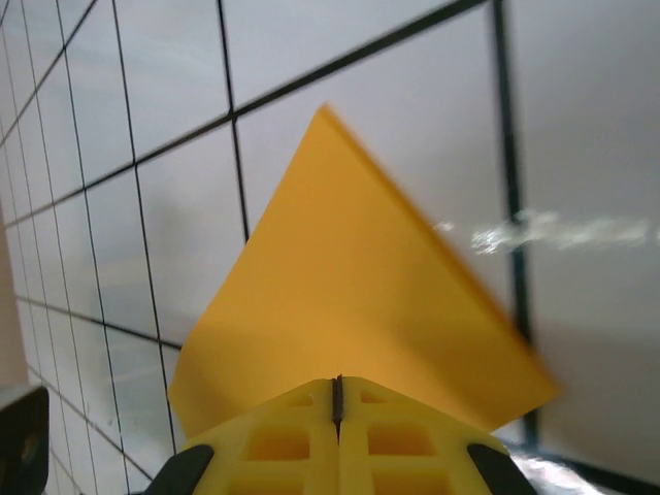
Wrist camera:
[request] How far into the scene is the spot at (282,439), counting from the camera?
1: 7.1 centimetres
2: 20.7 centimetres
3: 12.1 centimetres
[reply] 1
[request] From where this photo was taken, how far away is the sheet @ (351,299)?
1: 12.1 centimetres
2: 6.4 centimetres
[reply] 1
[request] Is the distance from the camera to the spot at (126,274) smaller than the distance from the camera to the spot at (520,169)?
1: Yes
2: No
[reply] 2
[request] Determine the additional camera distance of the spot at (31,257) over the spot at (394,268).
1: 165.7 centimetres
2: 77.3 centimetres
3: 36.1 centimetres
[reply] 3
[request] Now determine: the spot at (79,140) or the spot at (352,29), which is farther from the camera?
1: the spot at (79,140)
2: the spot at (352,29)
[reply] 1
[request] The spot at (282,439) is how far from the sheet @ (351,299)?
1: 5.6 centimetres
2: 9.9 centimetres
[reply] 1
